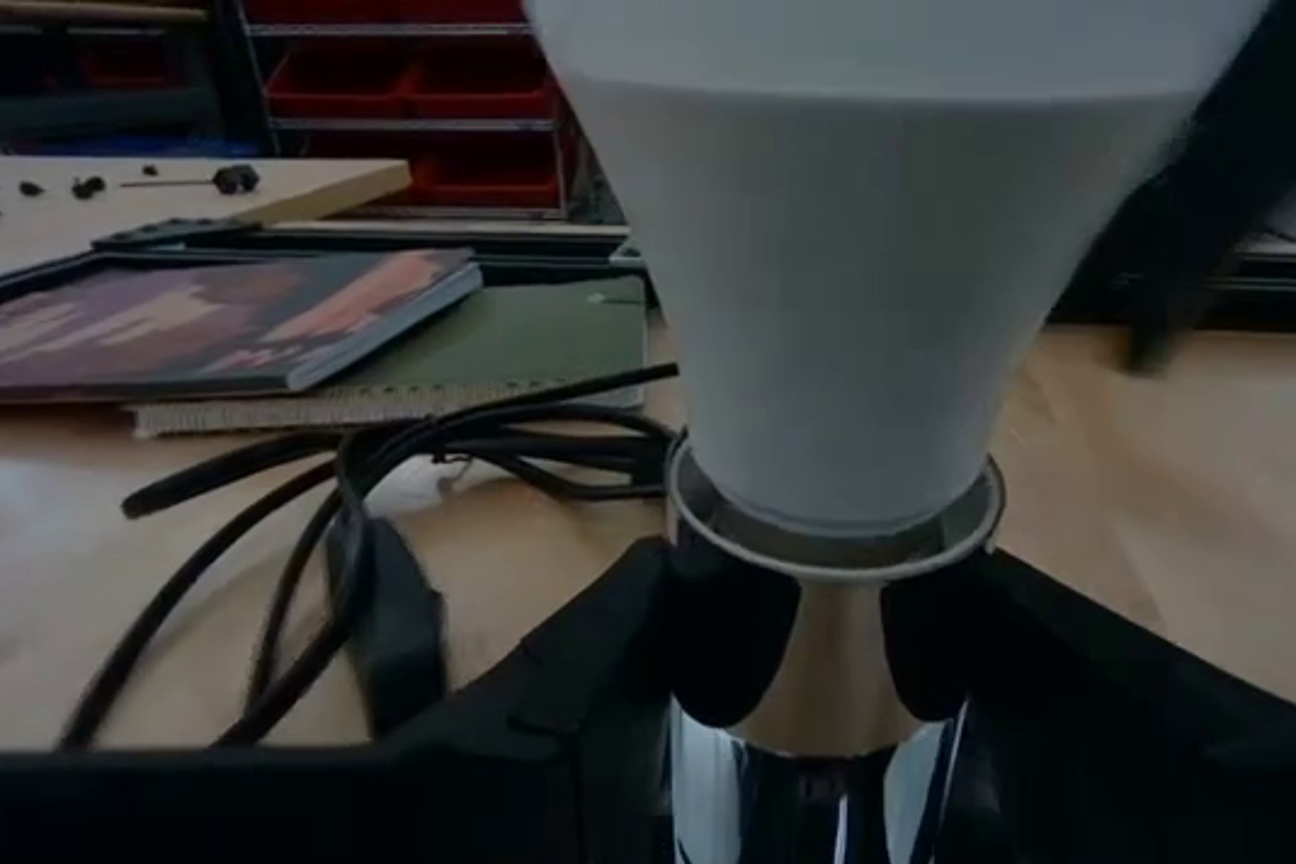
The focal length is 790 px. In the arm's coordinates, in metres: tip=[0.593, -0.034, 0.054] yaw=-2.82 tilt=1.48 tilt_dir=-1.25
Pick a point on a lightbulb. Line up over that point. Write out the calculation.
Lightbulb: pixel (877, 243)
Going straight down, the gripper lands at: (798, 844)
Offset right in the picture ≈ -0.002 m
Offset up in the picture ≈ -0.034 m, ignoring height (the point only appears above the landing spot because of the viewpoint)
Picture right, in the arm's axes = (cos(yaw), sin(yaw)) = (cos(-2.82), sin(-2.82)) = (-0.949, -0.316)
Picture up, in the arm's axes = (-sin(yaw), cos(yaw)) = (0.316, -0.949)
Move = offset right · picture right + offset up · picture up = -0.002 · (-0.949, -0.316) + (-0.034) · (0.316, -0.949) = (-0.009, 0.033) m
Goal = tip + move = (0.593, -0.034) + (-0.009, 0.033) = (0.584, -0.001) m
Length of the move = √((-0.009)² + 0.033²) = 0.034 m
Lined up before moving (within 0.02 m)? 0.034 ≥ 0.02, so no
